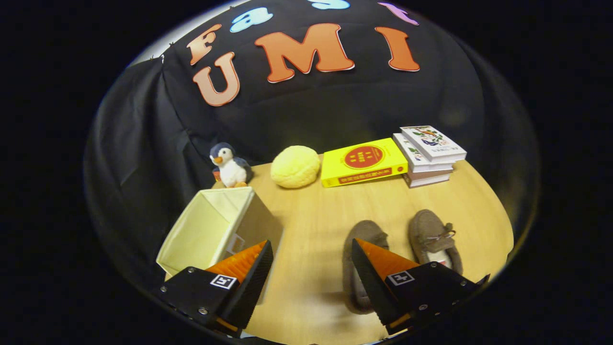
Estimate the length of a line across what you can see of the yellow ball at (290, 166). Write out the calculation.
Real size ≈ 15.1 cm
Edges: (271, 164), (319, 170)
Size in pixels = √((319 - 271)² + (170 - 164)²) = 48 px
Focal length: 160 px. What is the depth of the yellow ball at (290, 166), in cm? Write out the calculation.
Distance = focal length × real size / size in pixels = 160 × 15.1 / 48 = 50.3 cm
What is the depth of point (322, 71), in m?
0.475
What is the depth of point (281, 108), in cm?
61.3
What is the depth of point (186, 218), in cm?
28.4
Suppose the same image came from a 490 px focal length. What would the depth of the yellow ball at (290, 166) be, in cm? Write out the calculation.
Distance = focal length × real size / size in pixels = 490 × 15.1 / 48 = 154.1 cm
